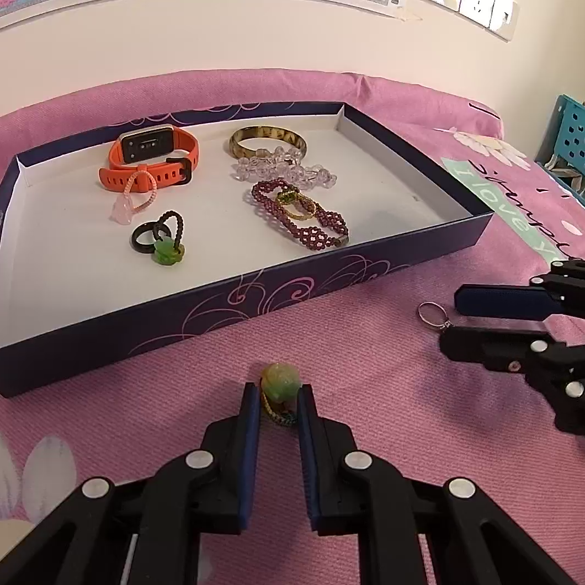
Question: If the green charm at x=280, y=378 is towed to the right on screen, is it being pulled toward the orange watch?
Answer: No

Question: To protect a centred gripper from the orange watch, on which side should a bumper pad go, right or left?
Answer: Left

